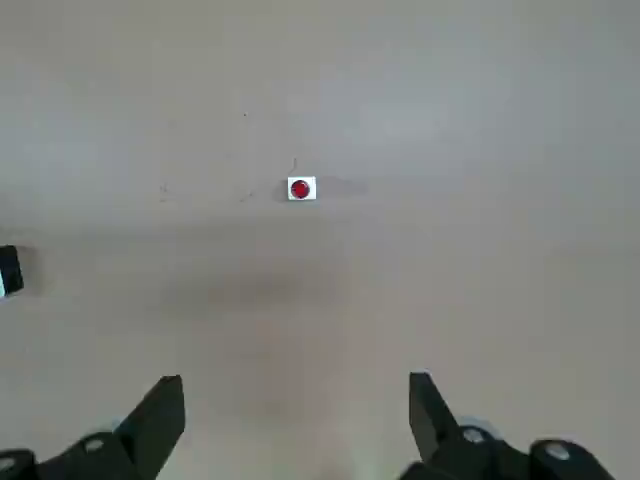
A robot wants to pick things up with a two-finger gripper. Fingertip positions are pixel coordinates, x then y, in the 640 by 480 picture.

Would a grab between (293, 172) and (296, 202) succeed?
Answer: Yes

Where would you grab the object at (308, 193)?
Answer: [[285, 188], [322, 187]]

